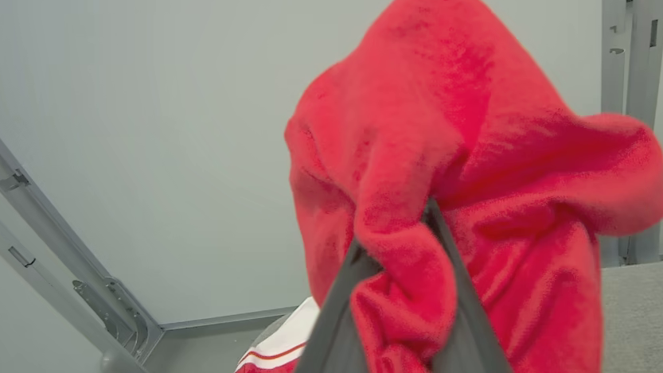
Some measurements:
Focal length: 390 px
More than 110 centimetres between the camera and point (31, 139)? nope
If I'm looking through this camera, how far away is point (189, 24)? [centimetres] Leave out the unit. 58.7
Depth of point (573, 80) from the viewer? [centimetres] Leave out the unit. 48.8
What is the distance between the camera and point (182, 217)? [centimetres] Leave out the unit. 80.4
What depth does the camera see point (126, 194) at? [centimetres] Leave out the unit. 80.4
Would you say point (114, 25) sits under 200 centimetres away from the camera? yep
